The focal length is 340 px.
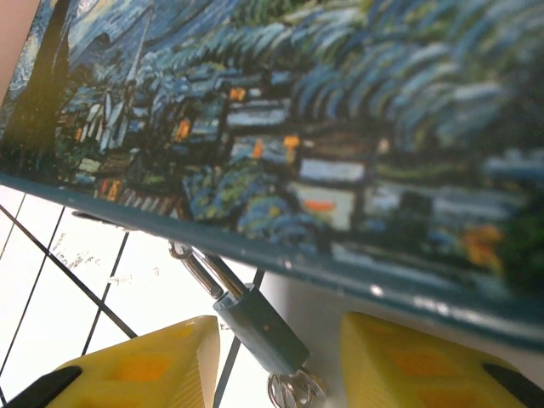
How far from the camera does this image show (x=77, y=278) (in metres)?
0.21

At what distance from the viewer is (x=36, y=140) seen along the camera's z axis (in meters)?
0.09

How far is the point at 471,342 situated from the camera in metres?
0.08

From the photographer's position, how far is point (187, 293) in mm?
147

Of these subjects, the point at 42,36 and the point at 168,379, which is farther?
the point at 42,36

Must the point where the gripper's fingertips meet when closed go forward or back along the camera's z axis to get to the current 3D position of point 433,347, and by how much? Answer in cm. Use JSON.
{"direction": "back", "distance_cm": 2.3}

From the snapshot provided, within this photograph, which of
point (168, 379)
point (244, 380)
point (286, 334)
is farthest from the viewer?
point (244, 380)

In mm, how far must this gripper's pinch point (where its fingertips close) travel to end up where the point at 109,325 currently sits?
124

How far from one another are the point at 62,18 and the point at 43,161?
52mm

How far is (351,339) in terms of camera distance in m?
0.08

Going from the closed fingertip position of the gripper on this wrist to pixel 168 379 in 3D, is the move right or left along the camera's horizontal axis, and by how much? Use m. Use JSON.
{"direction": "left", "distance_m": 0.021}

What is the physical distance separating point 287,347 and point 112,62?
8.1 centimetres

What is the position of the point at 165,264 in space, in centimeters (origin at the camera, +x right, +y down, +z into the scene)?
(-5.1, 2.7, 16.1)

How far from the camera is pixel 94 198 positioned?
59mm

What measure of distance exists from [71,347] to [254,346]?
0.16 m

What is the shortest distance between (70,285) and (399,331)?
0.21 metres

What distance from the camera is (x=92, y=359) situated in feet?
0.22

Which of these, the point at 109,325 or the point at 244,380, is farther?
the point at 109,325

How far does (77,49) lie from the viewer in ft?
0.28

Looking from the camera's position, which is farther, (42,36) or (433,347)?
(42,36)

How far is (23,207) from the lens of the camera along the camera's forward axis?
12.16 inches

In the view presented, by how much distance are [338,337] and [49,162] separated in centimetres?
9.1

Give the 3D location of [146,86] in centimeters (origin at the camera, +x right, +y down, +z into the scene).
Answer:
(-2.2, -2.1, 5.8)

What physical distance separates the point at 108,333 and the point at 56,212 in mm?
132

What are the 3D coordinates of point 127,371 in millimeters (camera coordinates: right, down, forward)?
(-31, 35, 71)

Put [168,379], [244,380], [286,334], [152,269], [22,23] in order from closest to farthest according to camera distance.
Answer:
[168,379], [286,334], [244,380], [152,269], [22,23]

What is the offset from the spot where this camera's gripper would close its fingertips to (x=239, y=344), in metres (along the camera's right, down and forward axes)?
(-0.014, 0.016, 0.030)
